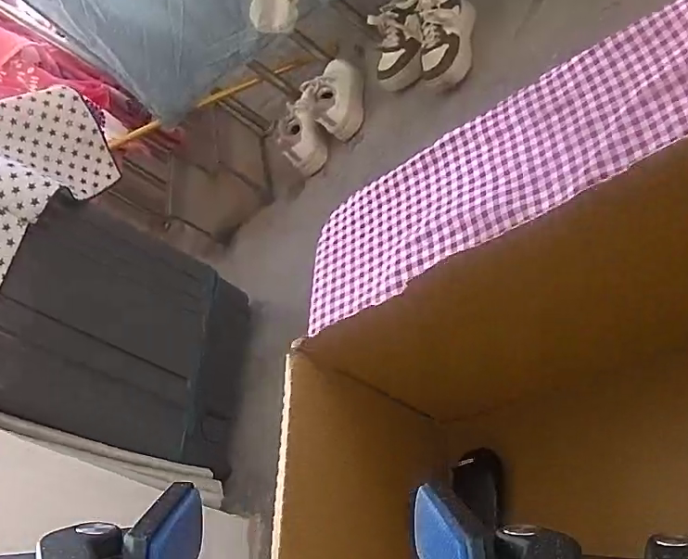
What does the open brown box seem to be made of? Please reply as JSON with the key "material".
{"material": "cardboard"}
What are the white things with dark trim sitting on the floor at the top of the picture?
A pair of sneakers
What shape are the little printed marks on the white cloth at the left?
The little marks on the white cloth are star-shaped.
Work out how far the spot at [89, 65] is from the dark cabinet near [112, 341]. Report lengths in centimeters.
84.4
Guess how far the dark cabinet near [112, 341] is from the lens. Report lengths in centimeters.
115.2
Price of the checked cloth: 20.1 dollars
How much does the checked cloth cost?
The checked cloth costs 20.1 dollars.
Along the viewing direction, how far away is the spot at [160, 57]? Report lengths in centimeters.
156.6
